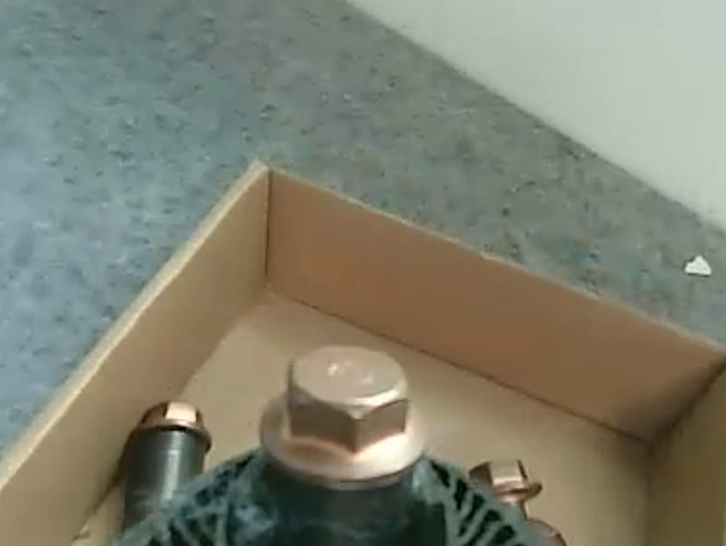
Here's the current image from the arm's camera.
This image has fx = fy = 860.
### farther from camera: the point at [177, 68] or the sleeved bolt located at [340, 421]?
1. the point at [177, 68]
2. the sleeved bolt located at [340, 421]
1. the point at [177, 68]

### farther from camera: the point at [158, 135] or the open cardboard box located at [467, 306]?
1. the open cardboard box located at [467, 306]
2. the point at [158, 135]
2. the point at [158, 135]

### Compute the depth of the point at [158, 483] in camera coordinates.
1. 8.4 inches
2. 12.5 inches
1. 8.4 inches

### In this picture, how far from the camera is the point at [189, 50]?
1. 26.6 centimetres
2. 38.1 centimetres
2. 38.1 centimetres

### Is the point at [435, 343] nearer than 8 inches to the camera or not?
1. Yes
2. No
2. No

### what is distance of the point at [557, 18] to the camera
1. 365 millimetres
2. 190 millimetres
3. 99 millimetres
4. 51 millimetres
1. 365 millimetres

